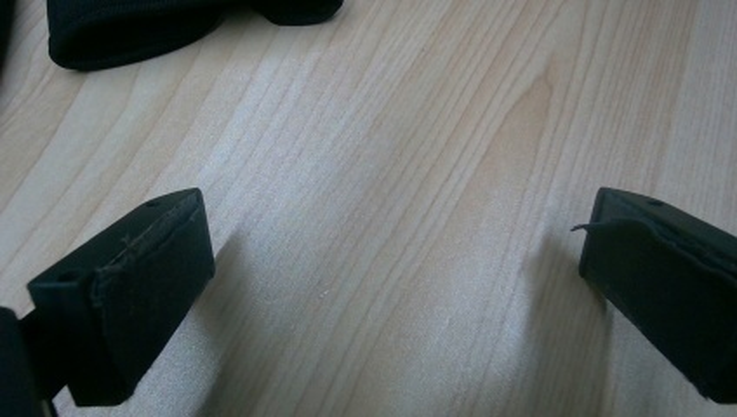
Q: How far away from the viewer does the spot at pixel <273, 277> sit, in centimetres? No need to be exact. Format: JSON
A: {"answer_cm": 10}
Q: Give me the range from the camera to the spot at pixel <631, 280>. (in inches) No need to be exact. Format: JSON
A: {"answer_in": 3}
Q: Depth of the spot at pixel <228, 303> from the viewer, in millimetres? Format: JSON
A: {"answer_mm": 93}
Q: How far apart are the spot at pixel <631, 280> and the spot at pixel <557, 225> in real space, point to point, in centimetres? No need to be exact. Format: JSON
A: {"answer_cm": 3}
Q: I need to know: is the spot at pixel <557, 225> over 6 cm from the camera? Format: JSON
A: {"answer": true}
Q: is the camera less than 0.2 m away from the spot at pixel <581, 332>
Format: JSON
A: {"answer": true}
